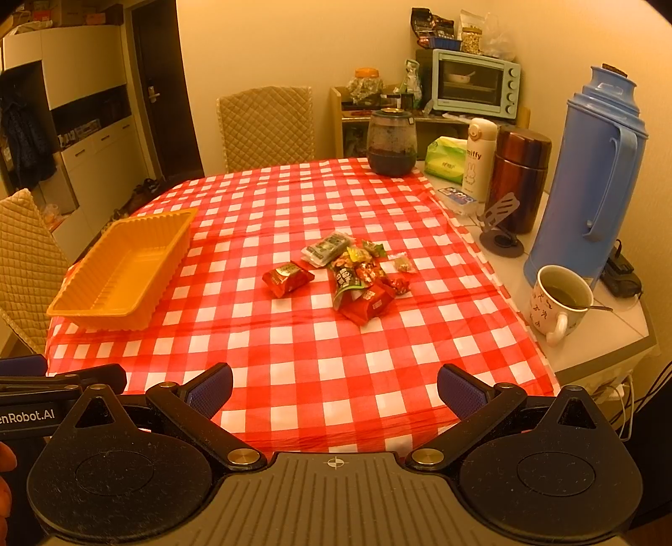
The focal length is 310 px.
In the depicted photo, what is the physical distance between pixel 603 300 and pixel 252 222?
67.8 centimetres

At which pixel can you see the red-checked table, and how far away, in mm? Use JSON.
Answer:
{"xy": [336, 361], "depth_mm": 352}

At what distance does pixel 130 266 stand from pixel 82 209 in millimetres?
2157

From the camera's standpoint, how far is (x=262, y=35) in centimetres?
112.5

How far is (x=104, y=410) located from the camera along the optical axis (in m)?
0.068

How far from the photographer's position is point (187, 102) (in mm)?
2535

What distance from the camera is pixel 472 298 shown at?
1.355ft

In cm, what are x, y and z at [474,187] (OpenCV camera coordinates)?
(30.7, -22.4, 61.8)

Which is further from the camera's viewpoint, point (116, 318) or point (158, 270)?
point (158, 270)

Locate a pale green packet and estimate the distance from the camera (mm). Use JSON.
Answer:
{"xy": [328, 249], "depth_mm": 483}

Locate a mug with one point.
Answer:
(559,300)

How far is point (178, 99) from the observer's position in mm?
2505

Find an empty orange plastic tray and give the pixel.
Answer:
[84, 309]

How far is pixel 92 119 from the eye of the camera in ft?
6.141

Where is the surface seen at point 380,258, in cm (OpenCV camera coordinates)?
(7.1, -5.0, 49.0)

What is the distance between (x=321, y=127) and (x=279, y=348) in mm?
1432

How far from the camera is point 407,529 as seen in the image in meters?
0.038

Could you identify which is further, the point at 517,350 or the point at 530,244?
the point at 530,244

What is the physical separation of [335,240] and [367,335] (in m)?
0.187

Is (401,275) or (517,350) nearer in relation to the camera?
(517,350)

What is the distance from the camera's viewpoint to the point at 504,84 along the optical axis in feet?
3.485
